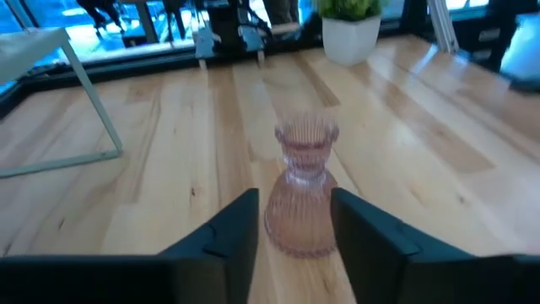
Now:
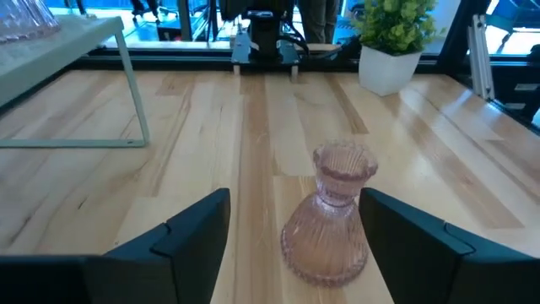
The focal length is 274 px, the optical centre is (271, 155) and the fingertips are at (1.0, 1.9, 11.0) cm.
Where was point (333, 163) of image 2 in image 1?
[296, 136]
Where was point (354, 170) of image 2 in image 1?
[317, 138]
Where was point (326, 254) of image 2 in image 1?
[308, 227]
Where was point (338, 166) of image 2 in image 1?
[301, 137]
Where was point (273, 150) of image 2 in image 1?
[248, 138]
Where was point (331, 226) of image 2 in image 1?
[307, 198]
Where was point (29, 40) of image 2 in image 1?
out of view
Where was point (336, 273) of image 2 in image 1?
[320, 243]
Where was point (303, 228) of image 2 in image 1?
[280, 206]
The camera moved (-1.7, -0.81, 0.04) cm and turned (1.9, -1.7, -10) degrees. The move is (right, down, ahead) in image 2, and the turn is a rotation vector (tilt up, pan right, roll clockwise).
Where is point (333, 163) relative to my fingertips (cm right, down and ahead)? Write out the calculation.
Match in image 1: (296, 136)
Lens distortion: small
Corrected for the turn = (296, 136) rotated by (-1.9, 1.7, 10) degrees = (306, 150)
Shift in x = 306 - 333 = -27 px
Pixels from centre = 306 - 271 = 35 px
Depth = (focal length * move right - pixels from centre * move ahead) / shift = (274 * (-1.7) - 35 * 0.04) / (-27) = (-465.8 - 1.4) / (-27) = -467.2 / (-27) = 17.3 cm
Right of the camera = (x - centre x) * depth / focal length = (333 - 271) * 17.3 / 274 = 3.9 cm
Down from the camera = (y - centre y) * depth / focal length = (163 - 155) * 17.3 / 274 = 0.5 cm
From the fingertips = (right, down, depth) - fingertips = (3.9, 0.5, 17.3) - (1.0, 1.9, 11.0) = (2.9, -1.4, 6.3) cm
Between the fingers? no
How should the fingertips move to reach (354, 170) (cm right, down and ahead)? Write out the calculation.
Match in image 1: (317, 138)
Lens distortion: small
Corrected for the turn = (317, 138) rotated by (-1.9, 1.7, 10) degrees = (327, 156)
Shift in x = 327 - 354 = -27 px
Pixels from centre = 327 - 271 = 56 px
Depth = (focal length * move right - pixels from centre * move ahead) / shift = (274 * (-1.7) - 56 * 0.04) / (-27) = (-465.8 - 2.24) / (-27) = -468.04 / (-27) = 17.3 cm
Right of the camera = (x - centre x) * depth / focal length = (354 - 271) * 17.3 / 274 = 5.2 cm
Down from the camera = (y - centre y) * depth / focal length = (170 - 155) * 17.3 / 274 = 0.9 cm
From the fingertips = (right, down, depth) - fingertips = (5.2, 0.9, 17.3) - (1.0, 1.9, 11.0) = (4.2, -1.0, 6.3) cm
Between the fingers? no
